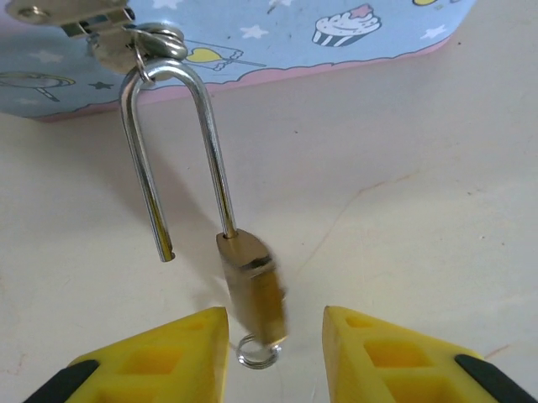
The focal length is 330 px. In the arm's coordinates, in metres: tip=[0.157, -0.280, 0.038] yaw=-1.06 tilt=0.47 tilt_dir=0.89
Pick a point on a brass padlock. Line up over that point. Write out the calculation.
Brass padlock: at (253, 286)
Where the gripper would land: (277, 318)
Offset right in the image ~ -0.006 m
Offset up in the image ~ 0.010 m
Image right, in the arm's axes = (cos(yaw), sin(yaw)) = (cos(-1.06), sin(-1.06)) = (0.489, -0.872)
Image up, in the arm's axes = (-sin(yaw), cos(yaw)) = (0.872, 0.489)
Move = offset right * image right + offset up * image up = -0.006 * (0.489, -0.872) + 0.010 * (0.872, 0.489) = (0.006, 0.010) m
Goal = tip + move = (0.157, -0.280) + (0.006, 0.010) = (0.163, -0.270) m
Distance to move = sqrt(0.006**2 + 0.010**2) = 0.012 m
Lined up before moving (within 0.02 m)? 0.012 < 0.02, so yes
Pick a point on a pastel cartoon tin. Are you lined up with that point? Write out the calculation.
Pastel cartoon tin: at (277, 34)
Where the gripper would land: (277, 318)
Offset right in the image ~ 0.004 m
Offset up in the image ~ 0.077 m
Image right, in the arm's axes = (cos(yaw), sin(yaw)) = (cos(-1.06), sin(-1.06)) = (0.489, -0.872)
Image up, in the arm's axes = (-sin(yaw), cos(yaw)) = (0.872, 0.489)
Move = offset right * image right + offset up * image up = 0.004 * (0.489, -0.872) + 0.077 * (0.872, 0.489) = (0.069, 0.034) m
Goal = tip + move = (0.157, -0.280) + (0.069, 0.034) = (0.226, -0.246) m
Distance to move = sqrt(0.069**2 + 0.034**2) = 0.077 m
Lined up (within 0.02 m)? 0.077 >= 0.02, so no
